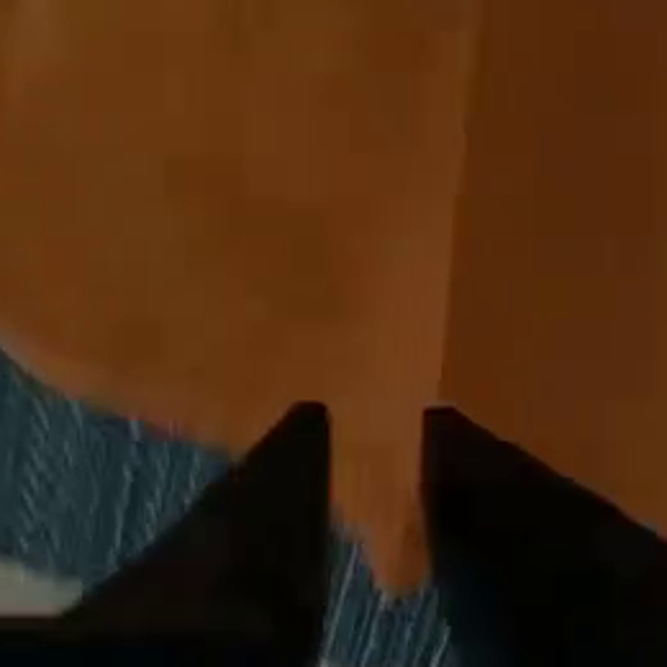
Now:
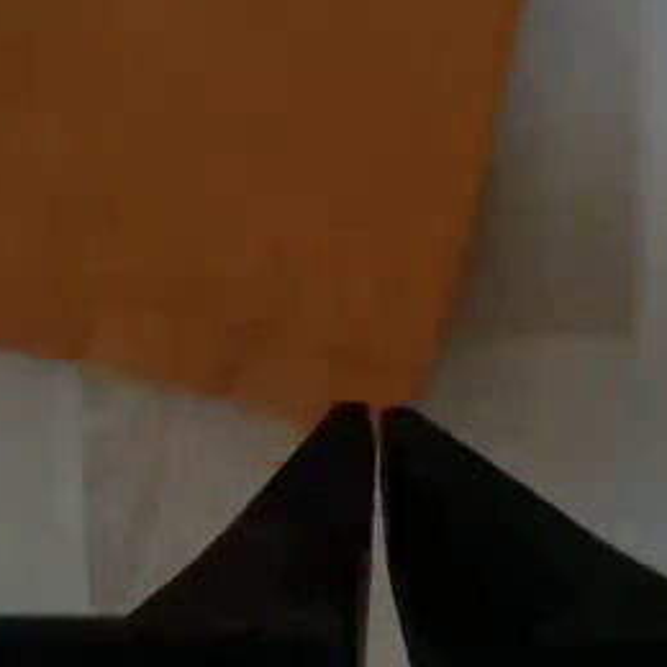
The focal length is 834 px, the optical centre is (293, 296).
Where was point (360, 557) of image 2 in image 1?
on the gripper
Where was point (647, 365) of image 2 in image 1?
out of view
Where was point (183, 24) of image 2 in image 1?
out of view
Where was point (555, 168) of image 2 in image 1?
out of view
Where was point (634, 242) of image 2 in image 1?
out of view
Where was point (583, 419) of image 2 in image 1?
out of view
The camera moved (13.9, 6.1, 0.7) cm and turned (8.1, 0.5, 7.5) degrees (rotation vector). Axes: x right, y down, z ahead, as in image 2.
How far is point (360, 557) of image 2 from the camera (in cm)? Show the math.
Same point in image 1: it moves with the camera, so can't triangulate
Estimated depth ≈ 6.8 cm
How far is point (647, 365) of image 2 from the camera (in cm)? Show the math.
Same point in image 1: out of view, so can't triangulate
Estimated depth ≈ 12.7 cm
